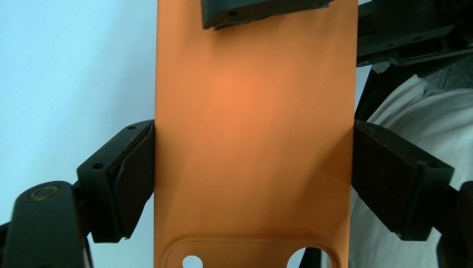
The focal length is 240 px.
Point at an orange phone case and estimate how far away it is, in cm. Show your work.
Pixel: (254, 79)
Opposite edges: (158, 132), (352, 134)
Span in the image = √((352 − 158)² + (134 − 132)²) = 194 px
True span ≈ 6.8 cm
Distance = focal length × true span / span in the image = 240 × 6.8 / 194 = 8.4 cm
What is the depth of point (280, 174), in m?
0.09
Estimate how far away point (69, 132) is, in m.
0.21
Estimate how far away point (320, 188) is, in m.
0.09
